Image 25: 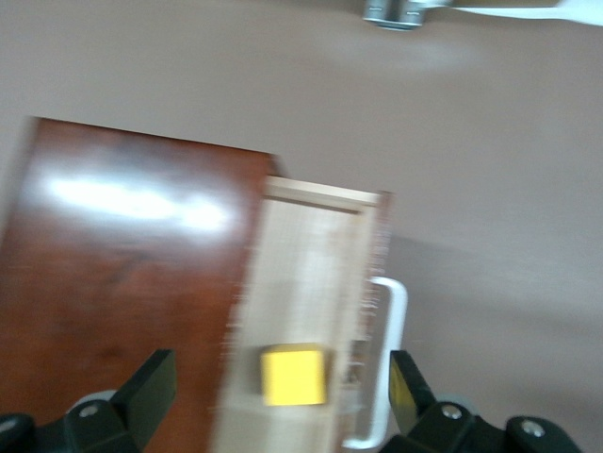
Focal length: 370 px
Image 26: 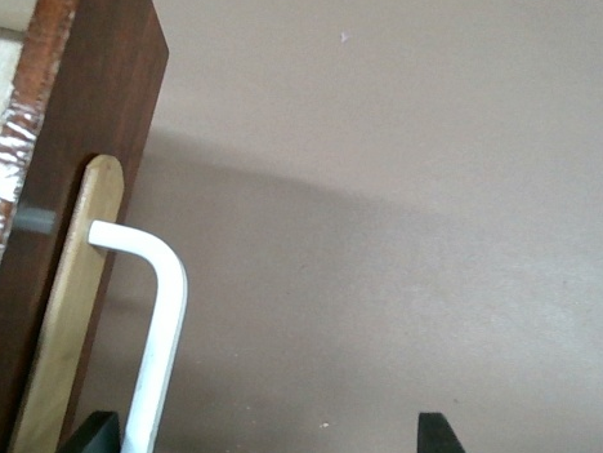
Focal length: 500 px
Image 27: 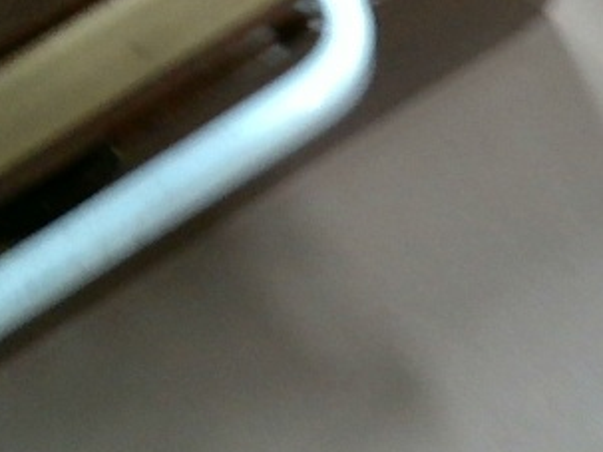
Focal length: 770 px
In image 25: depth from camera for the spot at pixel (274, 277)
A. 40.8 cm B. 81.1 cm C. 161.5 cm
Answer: A
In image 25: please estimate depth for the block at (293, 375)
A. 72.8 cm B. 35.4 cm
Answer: B
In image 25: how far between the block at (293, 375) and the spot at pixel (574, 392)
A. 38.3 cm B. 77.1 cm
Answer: A
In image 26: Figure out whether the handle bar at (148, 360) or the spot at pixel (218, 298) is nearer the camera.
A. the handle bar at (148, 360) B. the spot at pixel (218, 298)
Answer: A
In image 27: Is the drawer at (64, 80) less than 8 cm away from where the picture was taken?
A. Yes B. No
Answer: B
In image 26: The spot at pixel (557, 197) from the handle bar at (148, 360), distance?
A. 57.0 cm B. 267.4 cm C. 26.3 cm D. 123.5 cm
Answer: C
